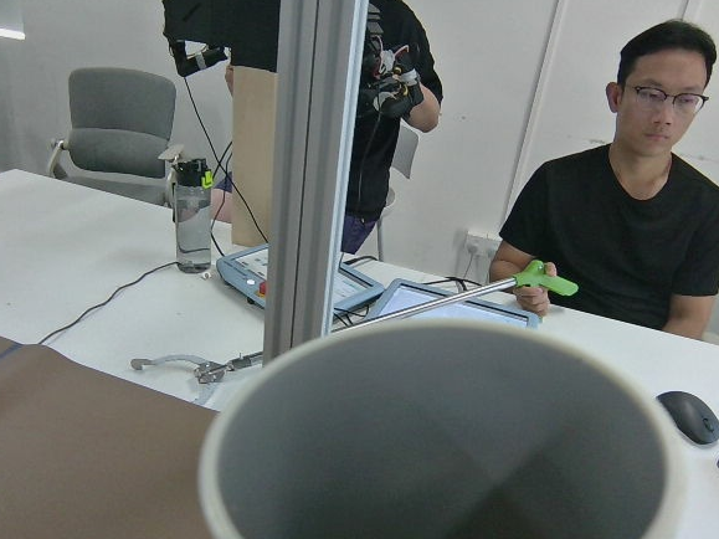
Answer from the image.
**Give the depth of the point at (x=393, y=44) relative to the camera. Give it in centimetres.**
In this image, the depth of the point at (x=393, y=44) is roughly 141.0 cm.

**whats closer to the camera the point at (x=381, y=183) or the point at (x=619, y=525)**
Between the point at (x=619, y=525) and the point at (x=381, y=183), the nearer to the camera turns out to be the point at (x=619, y=525).

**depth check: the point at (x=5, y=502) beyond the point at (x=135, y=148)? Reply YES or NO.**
NO

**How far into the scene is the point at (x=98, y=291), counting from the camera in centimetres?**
The point at (x=98, y=291) appears at a camera distance of 108.5 cm.

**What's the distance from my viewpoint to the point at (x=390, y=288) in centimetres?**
The z-distance from the camera to the point at (x=390, y=288) is 114.1 cm.

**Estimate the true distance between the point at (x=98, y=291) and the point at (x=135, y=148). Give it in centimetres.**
The real-world distance between the point at (x=98, y=291) and the point at (x=135, y=148) is approximately 147.5 cm.

